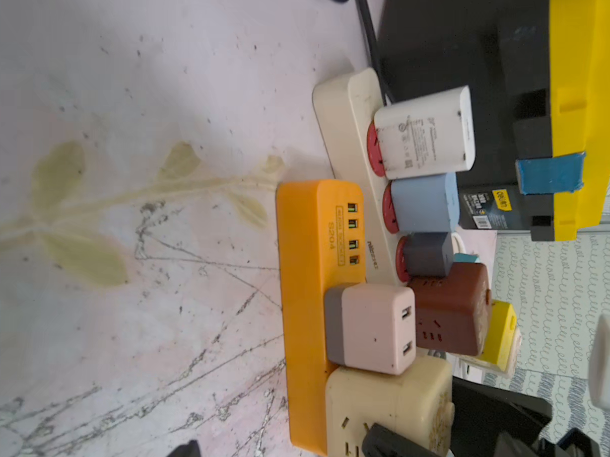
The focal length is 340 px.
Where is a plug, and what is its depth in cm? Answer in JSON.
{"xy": [370, 311], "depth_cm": 17.2}
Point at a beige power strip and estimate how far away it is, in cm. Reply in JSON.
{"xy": [347, 99], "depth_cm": 21.4}
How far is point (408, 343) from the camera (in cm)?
18.2
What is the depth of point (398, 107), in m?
0.22
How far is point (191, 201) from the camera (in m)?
0.15
